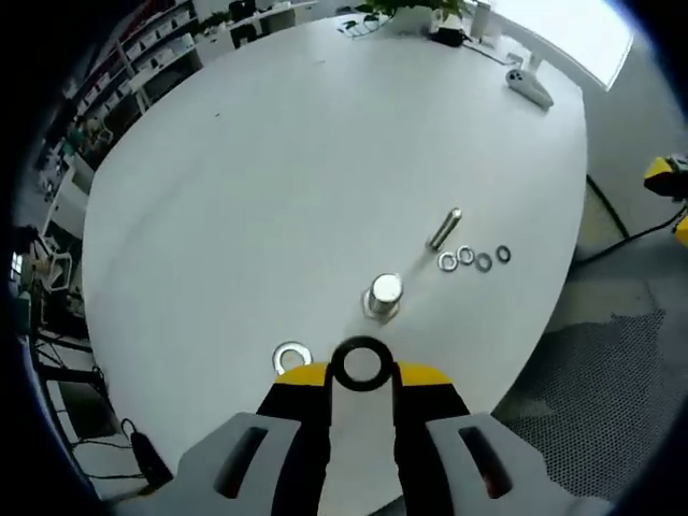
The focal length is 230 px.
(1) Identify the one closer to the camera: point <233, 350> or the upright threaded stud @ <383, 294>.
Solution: the upright threaded stud @ <383, 294>
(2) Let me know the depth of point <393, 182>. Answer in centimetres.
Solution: about 23.3 cm
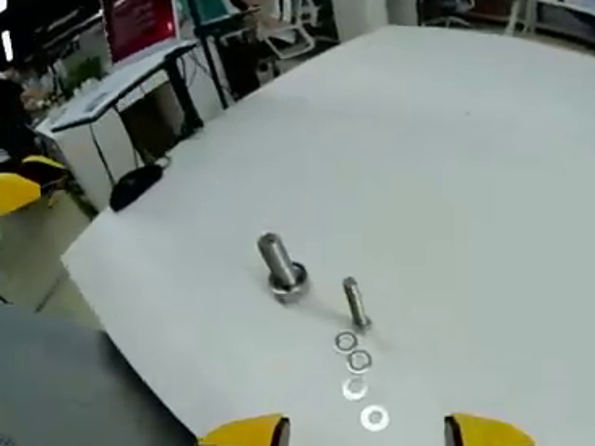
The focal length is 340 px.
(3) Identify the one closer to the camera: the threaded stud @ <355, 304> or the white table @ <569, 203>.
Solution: the threaded stud
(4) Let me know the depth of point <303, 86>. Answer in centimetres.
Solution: about 70.6 cm
